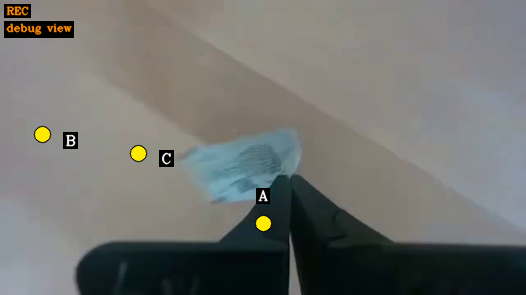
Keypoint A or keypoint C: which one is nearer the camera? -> Keypoint A
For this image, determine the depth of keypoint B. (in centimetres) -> 14.8 centimeters
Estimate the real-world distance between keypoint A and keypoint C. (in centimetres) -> 10.1 centimeters
